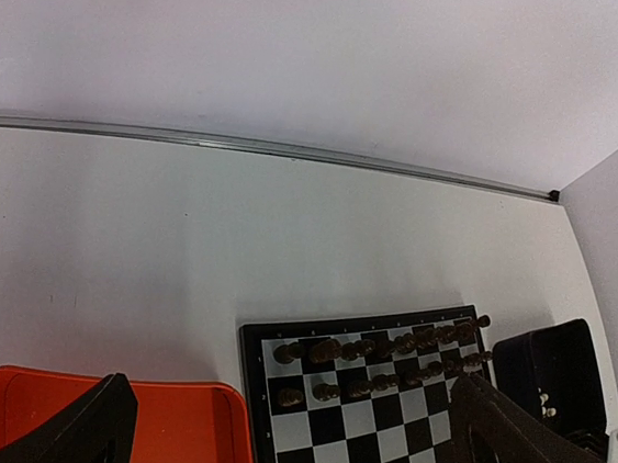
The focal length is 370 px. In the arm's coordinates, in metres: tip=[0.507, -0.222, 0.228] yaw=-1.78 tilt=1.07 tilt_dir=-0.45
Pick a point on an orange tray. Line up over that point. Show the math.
Orange tray: at (193, 435)
Spot straight below the gripper: (183, 412)
Offset right in the image ≈ 0.010 m
Offset up in the image ≈ -0.018 m
Image right, in the arm's axes = (cos(yaw), sin(yaw)) = (cos(-1.78), sin(-1.78)) = (-0.208, -0.978)
Image up, in the arm's axes = (-sin(yaw), cos(yaw)) = (0.978, -0.208)
Move = offset right * image right + offset up * image up = 0.010 * (-0.208, -0.978) + (-0.018) * (0.978, -0.208) = (-0.020, -0.006) m
Goal = tip + move = (0.507, -0.222) + (-0.020, -0.006) = (0.487, -0.228) m
Length of the move = sqrt((-0.020)^2 + (-0.006)^2) = 0.021 m
Lined up to begin with (within 0.02 m)? 0.021 >= 0.02, so no
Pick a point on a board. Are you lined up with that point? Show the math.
Board: at (388, 435)
Spot straight below the gripper: (183, 412)
Offset right in the image ≈ 0.181 m
Offset up in the image ≈ -0.020 m
Image right, in the arm's axes = (cos(yaw), sin(yaw)) = (cos(-1.78), sin(-1.78)) = (-0.208, -0.978)
Image up, in the arm's axes = (-sin(yaw), cos(yaw)) = (0.978, -0.208)
Move = offset right * image right + offset up * image up = 0.181 * (-0.208, -0.978) + (-0.020) * (0.978, -0.208) = (-0.057, -0.173) m
Goal = tip + move = (0.507, -0.222) + (-0.057, -0.173) = (0.450, -0.395) m
Length of the move = sqrt((-0.057)^2 + (-0.173)^2) = 0.182 m
Lined up (within 0.02 m)? 0.182 >= 0.02, so no
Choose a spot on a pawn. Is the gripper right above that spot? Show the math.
Pawn: at (288, 396)
Spot straight below the gripper: (183, 412)
Offset right in the image ≈ 0.076 m
Offset up in the image ≈ 0.017 m
Image right, in the arm's axes = (cos(yaw), sin(yaw)) = (cos(-1.78), sin(-1.78)) = (-0.208, -0.978)
Image up, in the arm's axes = (-sin(yaw), cos(yaw)) = (0.978, -0.208)
Move = offset right * image right + offset up * image up = 0.076 * (-0.208, -0.978) + 0.017 * (0.978, -0.208) = (0.001, -0.078) m
Goal = tip + move = (0.507, -0.222) + (0.001, -0.078) = (0.508, -0.300) m
Length of the move = sqrt(0.001^2 + (-0.078)^2) = 0.078 m
Lined up (within 0.02 m)? 0.078 >= 0.02, so no
